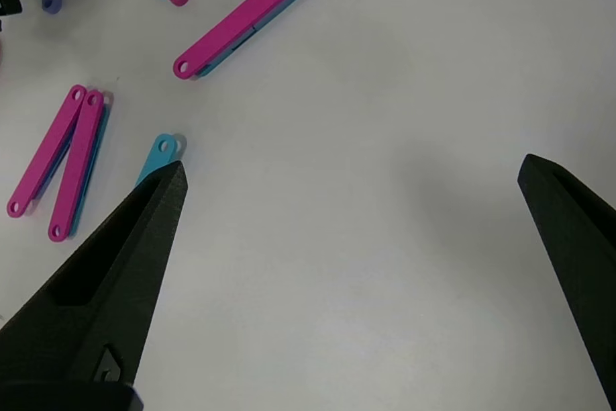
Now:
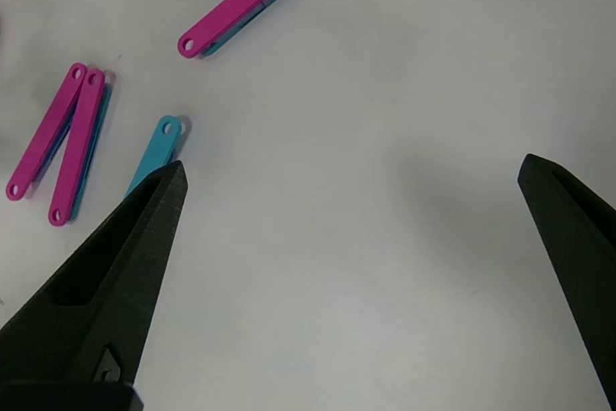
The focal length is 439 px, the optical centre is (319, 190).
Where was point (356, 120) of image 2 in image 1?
[343, 136]
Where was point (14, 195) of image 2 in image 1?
[15, 213]
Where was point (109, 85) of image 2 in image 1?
[108, 105]
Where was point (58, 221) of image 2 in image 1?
[58, 237]
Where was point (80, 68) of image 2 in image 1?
[79, 89]
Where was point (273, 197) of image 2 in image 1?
[265, 210]
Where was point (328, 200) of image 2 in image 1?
[317, 212]
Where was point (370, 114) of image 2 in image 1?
[355, 130]
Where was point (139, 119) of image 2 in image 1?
[137, 137]
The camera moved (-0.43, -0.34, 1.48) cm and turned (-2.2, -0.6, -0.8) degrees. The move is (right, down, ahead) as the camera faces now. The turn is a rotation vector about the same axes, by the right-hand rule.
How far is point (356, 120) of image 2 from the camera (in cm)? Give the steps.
Match in image 1: (343, 136)
Lens distortion: small
Corrected for the turn = (343, 136) rotated by (2.2, 0.6, 0.8) degrees = (349, 119)
Shift in x = 349 - 356 = -7 px, too small to triangulate
Depth ≈ 28.1 cm
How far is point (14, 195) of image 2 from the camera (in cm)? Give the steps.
Match in image 1: (15, 213)
Lens distortion: small
Corrected for the turn = (15, 213) rotated by (2.2, 0.6, 0.8) degrees = (22, 192)
Shift in x = 22 - 14 = 8 px, too small to triangulate
Depth ≈ 36.5 cm
